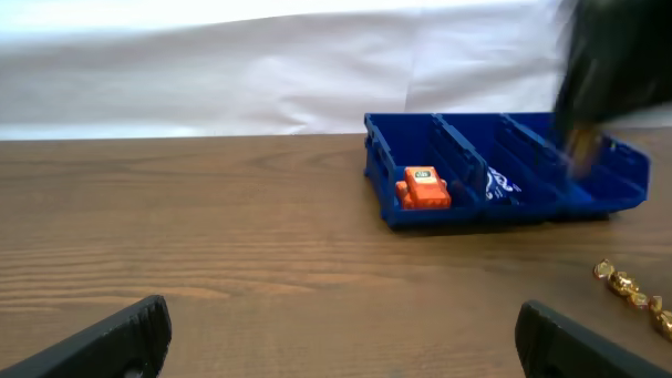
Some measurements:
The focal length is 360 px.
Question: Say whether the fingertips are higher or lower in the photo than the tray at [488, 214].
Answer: lower

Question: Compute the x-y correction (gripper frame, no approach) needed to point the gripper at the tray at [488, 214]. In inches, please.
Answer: right by 5.8 in / down by 4.8 in

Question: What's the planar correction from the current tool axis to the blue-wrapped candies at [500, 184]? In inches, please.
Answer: right by 7.1 in / down by 4.6 in

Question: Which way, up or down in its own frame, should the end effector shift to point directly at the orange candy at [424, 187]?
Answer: down

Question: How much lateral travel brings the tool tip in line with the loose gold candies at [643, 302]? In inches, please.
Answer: right by 10.2 in

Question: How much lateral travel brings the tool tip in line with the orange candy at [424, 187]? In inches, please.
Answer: right by 3.1 in

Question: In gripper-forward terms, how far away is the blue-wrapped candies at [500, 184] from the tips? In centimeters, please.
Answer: roughly 33.2 cm

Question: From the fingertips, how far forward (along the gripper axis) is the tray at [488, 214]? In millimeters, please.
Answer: roughly 271 mm

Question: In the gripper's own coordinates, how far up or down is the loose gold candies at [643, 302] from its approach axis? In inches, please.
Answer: down by 6.1 in

